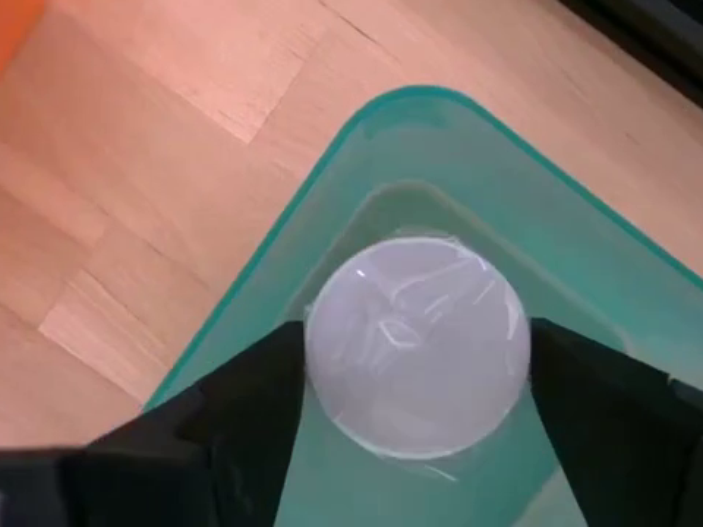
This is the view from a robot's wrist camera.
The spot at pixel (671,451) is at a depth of 2.4 in.
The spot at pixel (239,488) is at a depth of 2.7 in.
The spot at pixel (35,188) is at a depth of 6.7 in.
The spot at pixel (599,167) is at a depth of 6.3 in.
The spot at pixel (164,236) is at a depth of 6.7 in.
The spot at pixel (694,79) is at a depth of 6.0 in.
